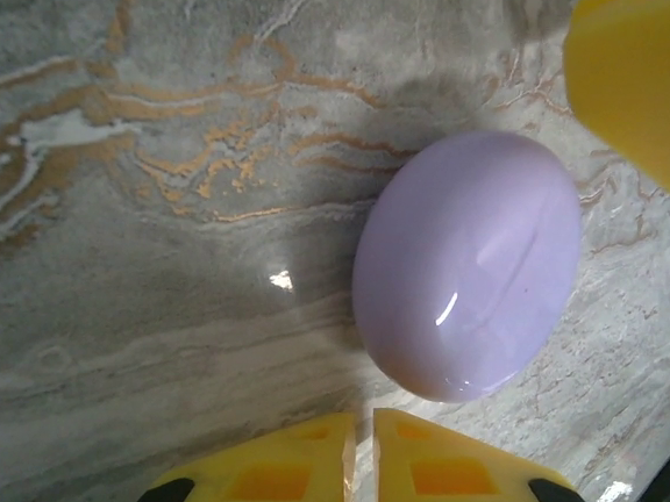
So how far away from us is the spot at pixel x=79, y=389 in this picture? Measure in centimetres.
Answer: I'd say 6 cm.
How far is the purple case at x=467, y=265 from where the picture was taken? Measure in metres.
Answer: The depth is 0.07 m.
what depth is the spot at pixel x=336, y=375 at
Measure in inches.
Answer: Maybe 3 in.
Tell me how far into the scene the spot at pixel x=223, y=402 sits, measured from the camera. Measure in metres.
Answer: 0.07 m.
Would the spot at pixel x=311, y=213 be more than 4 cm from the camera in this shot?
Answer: Yes
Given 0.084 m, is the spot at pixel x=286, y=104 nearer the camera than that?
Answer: Yes
